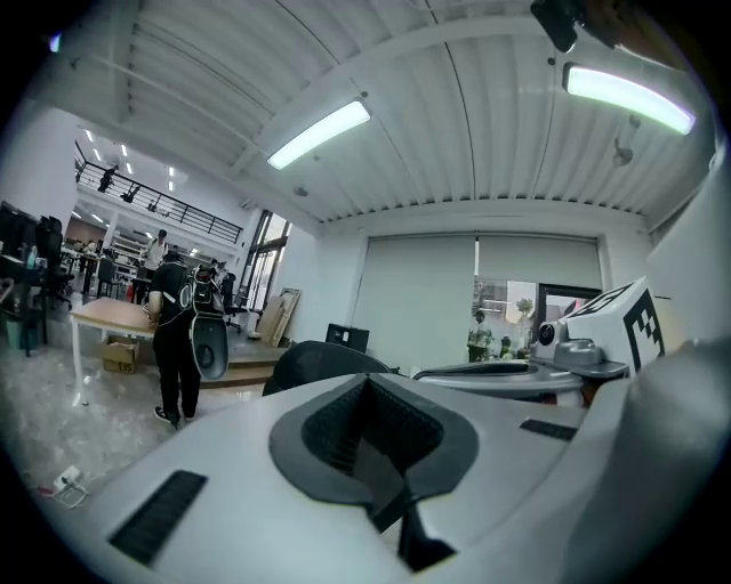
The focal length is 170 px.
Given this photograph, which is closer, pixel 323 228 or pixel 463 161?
pixel 463 161

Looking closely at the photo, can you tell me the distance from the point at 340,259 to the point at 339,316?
3.280ft

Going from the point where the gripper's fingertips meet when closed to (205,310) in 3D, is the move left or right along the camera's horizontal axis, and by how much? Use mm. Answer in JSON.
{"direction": "left", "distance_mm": 1160}

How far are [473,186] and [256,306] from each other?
18.595 feet

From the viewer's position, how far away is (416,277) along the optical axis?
7.961 ft

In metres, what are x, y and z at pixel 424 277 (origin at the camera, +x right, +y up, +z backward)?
(0.847, 0.187, -2.370)

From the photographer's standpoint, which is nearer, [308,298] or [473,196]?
[473,196]

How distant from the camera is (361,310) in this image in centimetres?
277.2

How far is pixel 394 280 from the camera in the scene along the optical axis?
2594mm

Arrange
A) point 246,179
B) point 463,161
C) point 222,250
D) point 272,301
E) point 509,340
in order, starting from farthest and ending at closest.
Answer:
point 222,250, point 272,301, point 246,179, point 509,340, point 463,161

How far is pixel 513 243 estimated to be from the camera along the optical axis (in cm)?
181.8

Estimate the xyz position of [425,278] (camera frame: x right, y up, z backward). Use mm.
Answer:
(859, 170, -2357)

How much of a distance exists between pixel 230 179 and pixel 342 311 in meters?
2.62

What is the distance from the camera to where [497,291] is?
1885 millimetres

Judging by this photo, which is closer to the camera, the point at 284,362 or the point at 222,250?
the point at 284,362

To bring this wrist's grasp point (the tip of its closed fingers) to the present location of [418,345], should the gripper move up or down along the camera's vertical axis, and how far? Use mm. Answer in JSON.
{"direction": "down", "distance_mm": 681}

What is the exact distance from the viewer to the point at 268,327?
3226mm

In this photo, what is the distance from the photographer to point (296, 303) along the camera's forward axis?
3339mm

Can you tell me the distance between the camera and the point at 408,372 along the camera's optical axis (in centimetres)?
219.9

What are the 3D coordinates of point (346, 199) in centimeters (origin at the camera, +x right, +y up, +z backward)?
(-27.5, 142.6, -248.2)

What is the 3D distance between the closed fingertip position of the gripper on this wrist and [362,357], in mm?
309

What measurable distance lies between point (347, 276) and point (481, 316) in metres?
2.06

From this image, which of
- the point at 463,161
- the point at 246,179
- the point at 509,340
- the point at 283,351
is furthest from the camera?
the point at 283,351

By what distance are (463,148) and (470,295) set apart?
1.68m

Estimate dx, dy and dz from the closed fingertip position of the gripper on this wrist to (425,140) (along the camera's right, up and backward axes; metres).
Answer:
(0.567, 1.474, -1.166)

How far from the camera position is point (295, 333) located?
3.19m

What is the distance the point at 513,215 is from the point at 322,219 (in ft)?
10.22
